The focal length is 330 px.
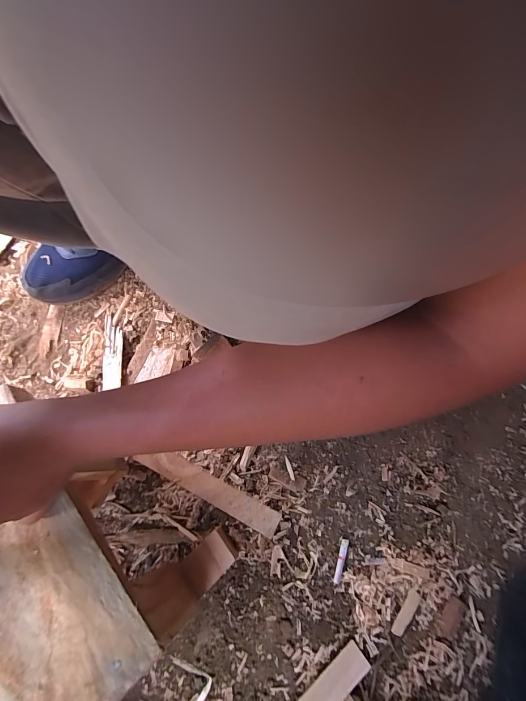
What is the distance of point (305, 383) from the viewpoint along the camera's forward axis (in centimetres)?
16.8

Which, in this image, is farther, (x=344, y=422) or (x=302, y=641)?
(x=302, y=641)

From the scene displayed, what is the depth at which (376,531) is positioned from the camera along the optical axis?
0.407 metres

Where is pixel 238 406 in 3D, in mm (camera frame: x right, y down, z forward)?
(-13, 29, 172)

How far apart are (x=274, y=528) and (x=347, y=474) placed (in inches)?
4.64

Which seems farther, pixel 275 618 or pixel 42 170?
pixel 275 618

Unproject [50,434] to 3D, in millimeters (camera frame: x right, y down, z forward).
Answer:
(-119, 47, 184)

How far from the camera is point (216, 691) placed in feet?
1.121

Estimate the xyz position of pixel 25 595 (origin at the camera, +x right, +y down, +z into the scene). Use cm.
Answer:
(-17.9, 18.5, 24.7)

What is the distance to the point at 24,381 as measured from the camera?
476 mm

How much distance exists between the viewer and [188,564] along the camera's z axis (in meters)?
0.353

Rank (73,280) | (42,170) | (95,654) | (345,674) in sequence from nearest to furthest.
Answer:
(95,654)
(42,170)
(345,674)
(73,280)

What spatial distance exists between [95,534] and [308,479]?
252mm

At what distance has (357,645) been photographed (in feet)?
1.166

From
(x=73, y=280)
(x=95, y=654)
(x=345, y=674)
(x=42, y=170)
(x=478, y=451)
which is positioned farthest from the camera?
(x=73, y=280)

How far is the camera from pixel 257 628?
36.1cm

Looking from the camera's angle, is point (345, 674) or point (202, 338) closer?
point (345, 674)

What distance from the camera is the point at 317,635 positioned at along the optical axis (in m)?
0.360

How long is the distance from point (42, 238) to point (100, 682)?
15.07 inches

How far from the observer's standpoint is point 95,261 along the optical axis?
48.6cm

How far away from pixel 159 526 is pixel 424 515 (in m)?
0.325

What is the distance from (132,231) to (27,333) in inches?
19.28

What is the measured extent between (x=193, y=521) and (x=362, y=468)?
0.226m
